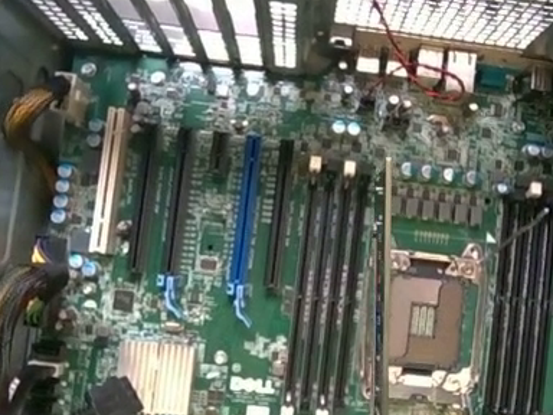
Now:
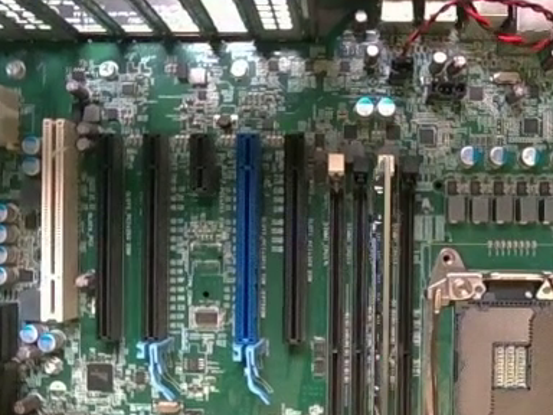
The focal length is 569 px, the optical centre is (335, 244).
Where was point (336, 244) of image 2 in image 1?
[308, 221]
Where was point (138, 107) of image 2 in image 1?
[176, 107]
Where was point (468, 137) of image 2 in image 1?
[408, 157]
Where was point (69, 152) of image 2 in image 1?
[125, 133]
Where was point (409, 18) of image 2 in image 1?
[376, 70]
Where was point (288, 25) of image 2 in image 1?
[292, 64]
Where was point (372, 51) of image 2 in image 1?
[348, 89]
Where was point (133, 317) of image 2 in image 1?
[154, 258]
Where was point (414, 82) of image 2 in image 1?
[374, 115]
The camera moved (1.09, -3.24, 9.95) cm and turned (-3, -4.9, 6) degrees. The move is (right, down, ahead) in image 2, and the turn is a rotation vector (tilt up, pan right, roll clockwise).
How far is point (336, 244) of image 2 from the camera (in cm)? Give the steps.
Same point in image 1: (308, 221)
Lens distortion: small
With the camera's turn undone = (308, 221) rotated by (3, 4.9, -6) degrees = (353, 192)
Disparity in y = 192 - 244 = -52 px
Pixels from centre = 192 - 244 = -52 px
Depth = (focal length * move down - pixels from centre * move ahead) / disparity = (569 * (-3.24) - (-52) * 9.95) / (-52) = (-1843.56 - (-517.4)) / (-52) = -1326.16 / (-52) = 25.5 cm
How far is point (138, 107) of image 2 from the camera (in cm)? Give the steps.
Same point in image 1: (176, 107)
Lens distortion: small
With the camera's turn undone = (176, 107) rotated by (3, 4.9, -6) degrees = (211, 93)
Disparity in x = 211 - 138 = 73 px
Pixels from centre = 211 - 335 = -124 px
Depth = (focal length * move right - pixels from centre * move ahead) / disparity = (569 * 1.09 - (-124) * 9.95) / 73 = (620.21 - (-1233.8)) / 73 = 1854.01 / 73 = 25.4 cm
